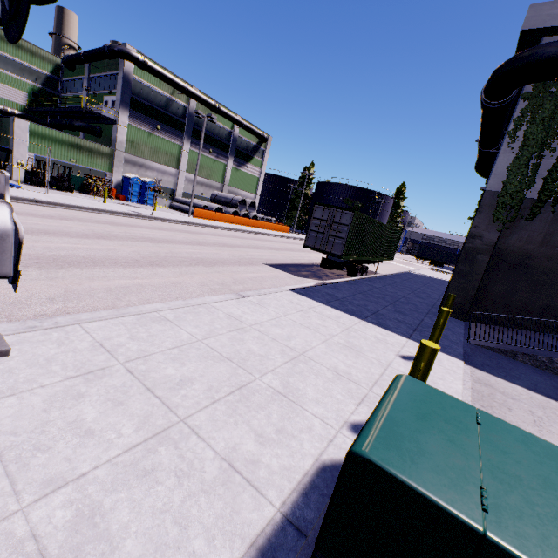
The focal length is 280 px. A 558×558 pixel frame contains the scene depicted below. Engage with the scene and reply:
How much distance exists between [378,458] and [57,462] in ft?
7.92

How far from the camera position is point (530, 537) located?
1316 millimetres

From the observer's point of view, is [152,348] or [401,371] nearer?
[152,348]

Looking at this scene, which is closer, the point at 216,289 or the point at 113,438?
the point at 113,438

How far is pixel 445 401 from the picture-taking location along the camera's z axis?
93.0 inches

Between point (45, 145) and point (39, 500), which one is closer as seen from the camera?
point (39, 500)

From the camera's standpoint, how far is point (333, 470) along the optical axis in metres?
2.72

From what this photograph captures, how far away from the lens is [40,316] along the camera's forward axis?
464 centimetres

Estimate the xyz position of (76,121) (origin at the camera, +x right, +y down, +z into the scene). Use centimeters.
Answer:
(-2181, -1693, 3002)

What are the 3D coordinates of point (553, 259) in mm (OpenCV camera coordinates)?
(9605, -687, 9773)

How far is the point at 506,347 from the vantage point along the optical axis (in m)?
8.06

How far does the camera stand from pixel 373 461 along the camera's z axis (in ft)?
5.09

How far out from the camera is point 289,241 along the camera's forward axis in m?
31.8

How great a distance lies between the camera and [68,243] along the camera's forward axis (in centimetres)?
930

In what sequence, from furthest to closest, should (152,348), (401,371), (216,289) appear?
(216,289) > (401,371) > (152,348)

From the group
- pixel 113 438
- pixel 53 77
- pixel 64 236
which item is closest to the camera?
pixel 113 438

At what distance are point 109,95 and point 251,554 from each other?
3994 cm

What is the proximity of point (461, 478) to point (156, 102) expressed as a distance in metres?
39.8

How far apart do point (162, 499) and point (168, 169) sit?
38845 millimetres

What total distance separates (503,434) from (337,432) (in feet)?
5.43

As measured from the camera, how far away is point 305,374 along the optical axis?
14.2ft

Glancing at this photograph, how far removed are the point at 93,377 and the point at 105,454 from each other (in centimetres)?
113

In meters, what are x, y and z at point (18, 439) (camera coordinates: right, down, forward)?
(-2.13, 1.31, 2.28)
